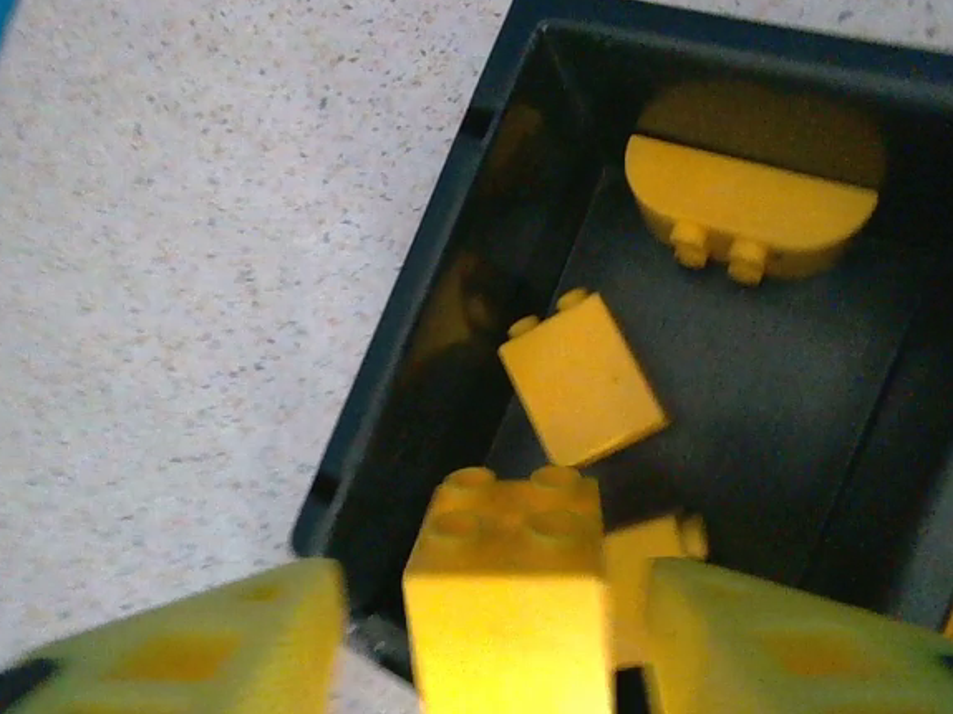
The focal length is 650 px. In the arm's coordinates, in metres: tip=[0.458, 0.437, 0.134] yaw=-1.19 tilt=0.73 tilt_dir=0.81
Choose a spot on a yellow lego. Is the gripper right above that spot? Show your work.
Yellow lego: pixel (509, 592)
Going straight down, the gripper lands at: (491, 590)
Gap right in the image ≈ 0.003 m
Gap up in the image ≈ 0.000 m
Image right, in the arm's axes = (cos(yaw), sin(yaw)) = (cos(-1.19), sin(-1.19)) = (0.372, -0.928)
Image up, in the arm's axes = (-sin(yaw), cos(yaw)) = (0.928, 0.372)
Move = gap right · image right + gap up · image up = 0.003 · (0.372, -0.928) + 0.000 · (0.928, 0.372) = (0.001, -0.003) m
Goal = tip + move = (0.458, 0.437) + (0.001, -0.003) = (0.459, 0.434) m
Distance to move = √(0.001² + (-0.003)²) = 0.003 m
Lined up (within 0.02 m)? 0.003 < 0.02, so yes
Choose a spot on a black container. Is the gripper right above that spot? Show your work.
Black container: pixel (695, 32)
Going straight down, the gripper lands at: (491, 590)
Gap right in the image ≈ 0.034 m
Gap up in the image ≈ 0.104 m
Image right, in the arm's axes = (cos(yaw), sin(yaw)) = (cos(-1.19), sin(-1.19)) = (0.372, -0.928)
Image up, in the arm's axes = (-sin(yaw), cos(yaw)) = (0.928, 0.372)
Move = gap right · image right + gap up · image up = 0.034 · (0.372, -0.928) + 0.104 · (0.928, 0.372) = (0.109, 0.007) m
Goal = tip + move = (0.458, 0.437) + (0.109, 0.007) = (0.567, 0.444) m
Distance to move = √(0.109² + 0.007²) = 0.109 m
Lined up (within 0.02 m)? 0.109 ≥ 0.02, so no
